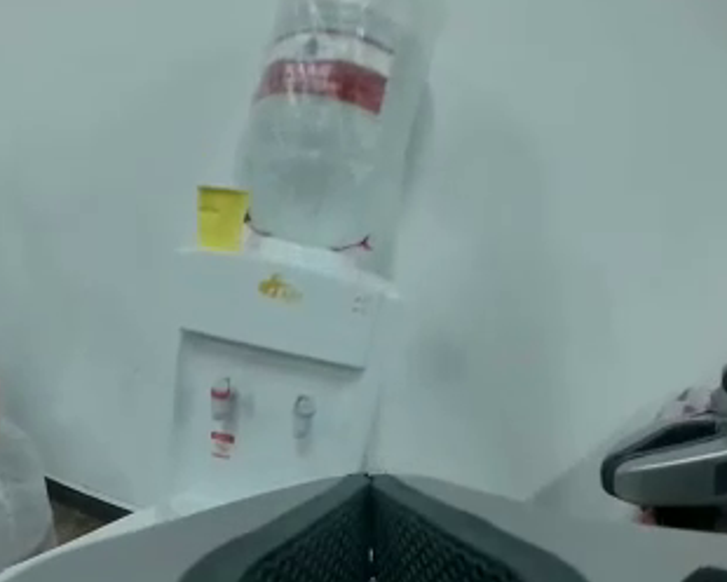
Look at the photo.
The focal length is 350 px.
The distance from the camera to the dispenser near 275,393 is 469 mm.
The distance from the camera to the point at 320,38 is 418 mm.
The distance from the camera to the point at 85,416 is 721 mm.
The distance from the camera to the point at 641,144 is 705 mm.
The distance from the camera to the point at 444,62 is 664 mm.
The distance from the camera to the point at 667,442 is 188 mm.
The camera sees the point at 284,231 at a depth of 501 mm.
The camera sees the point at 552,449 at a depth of 794 mm.
